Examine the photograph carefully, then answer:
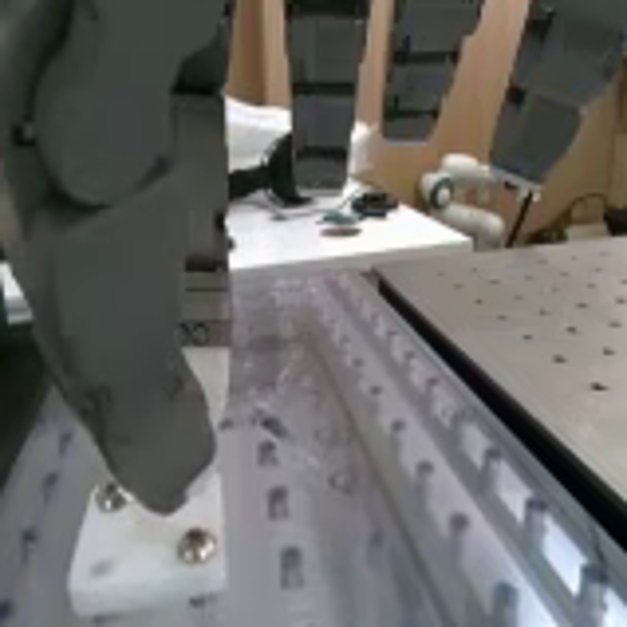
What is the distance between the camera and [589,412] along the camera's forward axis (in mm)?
207

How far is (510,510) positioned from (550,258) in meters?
0.258

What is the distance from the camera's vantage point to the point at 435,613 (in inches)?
5.19

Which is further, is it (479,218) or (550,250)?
(479,218)

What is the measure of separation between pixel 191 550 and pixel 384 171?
100.54 inches

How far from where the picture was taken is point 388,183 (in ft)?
8.608

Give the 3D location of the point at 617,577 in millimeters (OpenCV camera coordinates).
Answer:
(77, 51, 138)

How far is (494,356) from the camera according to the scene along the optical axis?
250mm

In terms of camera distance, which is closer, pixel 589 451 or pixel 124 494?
pixel 124 494

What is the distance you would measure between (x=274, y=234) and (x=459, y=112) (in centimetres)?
221.0

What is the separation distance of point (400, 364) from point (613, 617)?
128 mm

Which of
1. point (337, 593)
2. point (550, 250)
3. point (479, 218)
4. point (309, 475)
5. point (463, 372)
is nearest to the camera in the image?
point (337, 593)

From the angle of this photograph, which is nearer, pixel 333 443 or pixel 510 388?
pixel 333 443

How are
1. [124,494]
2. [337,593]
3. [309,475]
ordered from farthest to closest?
[309,475] > [124,494] > [337,593]

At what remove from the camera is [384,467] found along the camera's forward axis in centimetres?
18.3

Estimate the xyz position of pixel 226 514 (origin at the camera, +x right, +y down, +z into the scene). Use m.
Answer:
(-0.027, 0.046, 0.163)

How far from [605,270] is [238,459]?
27.8 centimetres

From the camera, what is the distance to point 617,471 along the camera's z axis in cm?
17.6

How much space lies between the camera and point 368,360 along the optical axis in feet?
0.829

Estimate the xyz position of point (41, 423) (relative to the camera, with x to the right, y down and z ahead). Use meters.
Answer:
(-0.109, 0.033, 0.210)

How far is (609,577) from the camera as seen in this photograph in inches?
5.43

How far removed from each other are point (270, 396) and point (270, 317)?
8.3 cm

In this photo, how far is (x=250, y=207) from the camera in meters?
0.962
